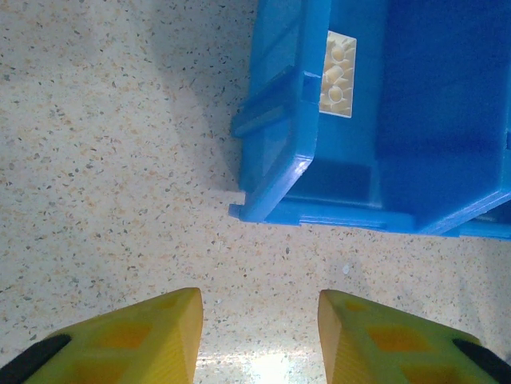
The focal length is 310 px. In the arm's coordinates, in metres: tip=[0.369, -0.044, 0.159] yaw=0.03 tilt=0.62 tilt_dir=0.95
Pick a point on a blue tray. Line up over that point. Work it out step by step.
Blue tray: pixel (279, 184)
Where the gripper would land: (182, 239)
Error right in the image ≈ 0.033 m
Error up in the image ≈ 0.038 m
Image right, in the arm's axes = (cos(yaw), sin(yaw)) = (cos(0.03), sin(0.03)) = (1.000, 0.030)
Image up, in the arm's axes = (-sin(yaw), cos(yaw)) = (-0.030, 1.000)
Move = error right · image right + error up · image up = 0.033 · (1.000, 0.030) + 0.038 · (-0.030, 1.000) = (0.032, 0.039) m
Goal = tip + move = (0.369, -0.044) + (0.032, 0.039) = (0.401, -0.005) m
Distance to move = √(0.032² + 0.039²) = 0.050 m
Lined up to begin with (within 0.02 m)? 0.050 ≥ 0.02, so no
